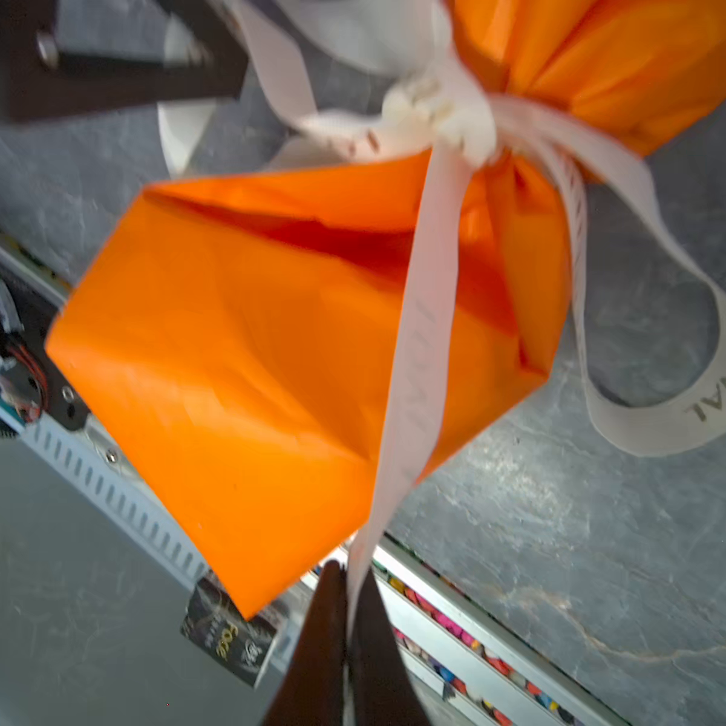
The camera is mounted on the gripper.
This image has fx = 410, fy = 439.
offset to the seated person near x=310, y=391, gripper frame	no seated person in this image
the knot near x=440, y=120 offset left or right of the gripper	right: 0.028 m
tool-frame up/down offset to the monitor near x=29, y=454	monitor not visible
